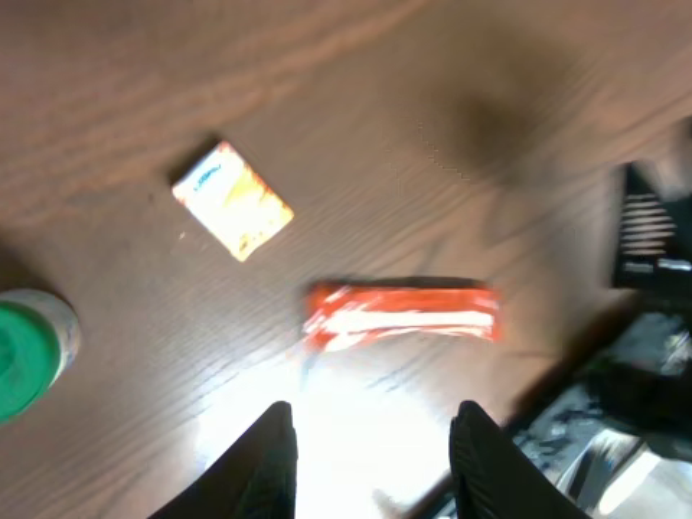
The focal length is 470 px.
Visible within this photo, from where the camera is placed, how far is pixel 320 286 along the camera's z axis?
406 millimetres

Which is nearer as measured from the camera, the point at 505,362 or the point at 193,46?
the point at 193,46

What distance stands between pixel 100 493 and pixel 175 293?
159 millimetres

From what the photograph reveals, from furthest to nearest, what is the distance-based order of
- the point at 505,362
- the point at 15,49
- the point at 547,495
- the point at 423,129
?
the point at 505,362 > the point at 423,129 > the point at 15,49 > the point at 547,495

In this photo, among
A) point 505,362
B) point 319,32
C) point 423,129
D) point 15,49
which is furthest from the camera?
point 505,362

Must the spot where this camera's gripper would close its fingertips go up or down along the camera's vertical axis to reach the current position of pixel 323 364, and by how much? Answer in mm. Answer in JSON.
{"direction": "down", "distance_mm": 57}

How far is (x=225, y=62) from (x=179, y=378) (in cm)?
24.9

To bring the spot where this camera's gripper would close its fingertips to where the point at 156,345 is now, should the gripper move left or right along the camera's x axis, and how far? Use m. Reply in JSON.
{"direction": "left", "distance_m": 0.151}

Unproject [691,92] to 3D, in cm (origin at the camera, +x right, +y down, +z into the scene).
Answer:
(41.9, -20.3, 53.3)

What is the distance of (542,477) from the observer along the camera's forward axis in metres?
0.06

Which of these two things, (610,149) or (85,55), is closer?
(85,55)

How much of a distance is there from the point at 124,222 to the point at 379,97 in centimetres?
23.1

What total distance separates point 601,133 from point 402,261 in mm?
276

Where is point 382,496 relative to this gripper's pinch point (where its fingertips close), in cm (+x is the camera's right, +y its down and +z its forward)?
(2.8, 18.8, 33.9)

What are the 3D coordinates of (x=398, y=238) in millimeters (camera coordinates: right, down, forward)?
(49, -19, 426)

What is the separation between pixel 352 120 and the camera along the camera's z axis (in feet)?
1.33

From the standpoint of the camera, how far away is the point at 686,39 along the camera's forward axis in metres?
0.53

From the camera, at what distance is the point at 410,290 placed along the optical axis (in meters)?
0.43

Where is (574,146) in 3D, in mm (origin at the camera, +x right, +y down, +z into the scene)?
(244, -121, 481)

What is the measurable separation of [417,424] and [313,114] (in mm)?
298

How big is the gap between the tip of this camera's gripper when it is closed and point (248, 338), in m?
0.31

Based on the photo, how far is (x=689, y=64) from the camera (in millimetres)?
529

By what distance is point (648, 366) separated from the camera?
0.47 meters

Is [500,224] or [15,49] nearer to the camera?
[15,49]

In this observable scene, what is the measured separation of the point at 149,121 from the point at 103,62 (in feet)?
0.16

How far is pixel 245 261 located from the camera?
38.6cm

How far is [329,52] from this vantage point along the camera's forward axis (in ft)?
1.30
